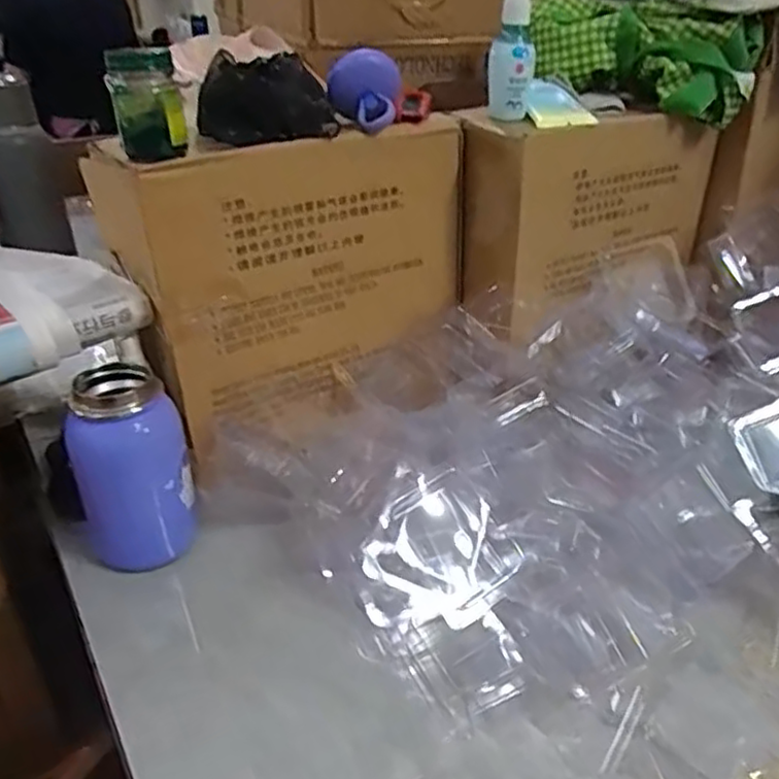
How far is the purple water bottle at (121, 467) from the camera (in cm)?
50.9
